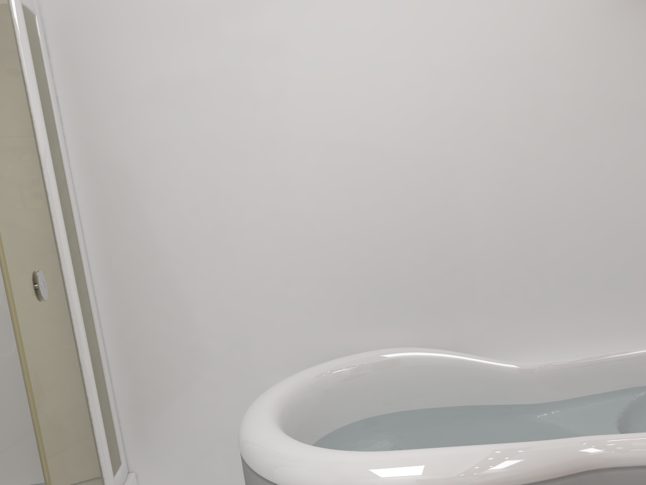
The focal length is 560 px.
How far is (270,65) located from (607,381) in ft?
5.58

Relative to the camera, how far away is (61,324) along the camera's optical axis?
6.61ft

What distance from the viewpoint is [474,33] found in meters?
2.14

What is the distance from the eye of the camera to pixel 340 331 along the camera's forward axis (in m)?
2.28

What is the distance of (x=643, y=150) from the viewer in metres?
2.13

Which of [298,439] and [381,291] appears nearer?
[298,439]

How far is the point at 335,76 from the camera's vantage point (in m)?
2.19

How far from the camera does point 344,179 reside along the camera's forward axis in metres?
2.22

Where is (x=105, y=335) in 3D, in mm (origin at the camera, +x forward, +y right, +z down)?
(2348, -912, 391)

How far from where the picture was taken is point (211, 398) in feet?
7.68

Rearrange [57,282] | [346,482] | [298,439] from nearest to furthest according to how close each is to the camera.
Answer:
[346,482]
[298,439]
[57,282]

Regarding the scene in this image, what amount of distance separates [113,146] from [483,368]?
66.2 inches

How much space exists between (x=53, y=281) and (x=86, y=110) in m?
0.72

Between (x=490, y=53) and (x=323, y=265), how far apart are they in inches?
40.9

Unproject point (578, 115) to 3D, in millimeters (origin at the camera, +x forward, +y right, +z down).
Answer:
(2137, 975, -483)

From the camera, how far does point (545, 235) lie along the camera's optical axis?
2187 millimetres

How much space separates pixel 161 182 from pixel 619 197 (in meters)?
1.80

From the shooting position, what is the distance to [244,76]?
2210mm

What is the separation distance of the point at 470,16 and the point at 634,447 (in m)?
1.58

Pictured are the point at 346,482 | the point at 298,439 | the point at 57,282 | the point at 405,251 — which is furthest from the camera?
the point at 405,251

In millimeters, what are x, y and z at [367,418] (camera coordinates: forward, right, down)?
(2096, 167, 658)

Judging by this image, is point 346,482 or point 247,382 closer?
point 346,482
